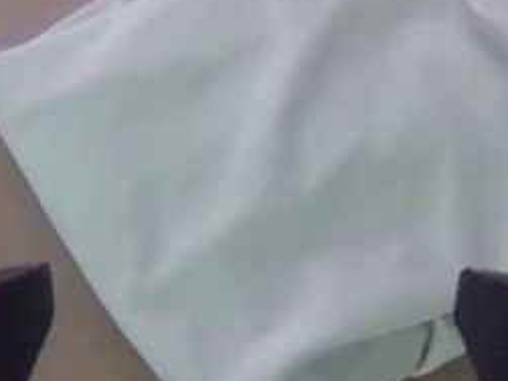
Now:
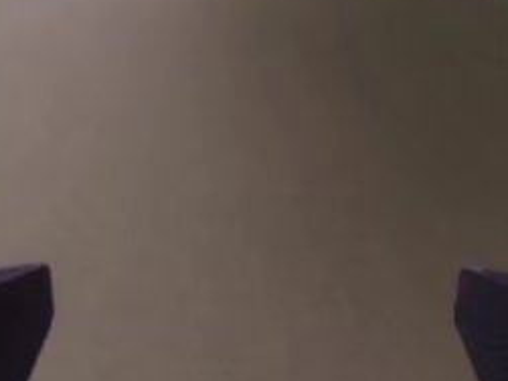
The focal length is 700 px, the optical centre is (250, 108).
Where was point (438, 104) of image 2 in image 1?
hidden
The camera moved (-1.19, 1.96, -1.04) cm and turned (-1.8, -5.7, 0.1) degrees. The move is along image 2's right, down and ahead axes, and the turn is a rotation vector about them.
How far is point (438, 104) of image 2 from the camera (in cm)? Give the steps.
Same point in image 1: hidden, so can't triangulate
Estimated depth ≈ 36.9 cm
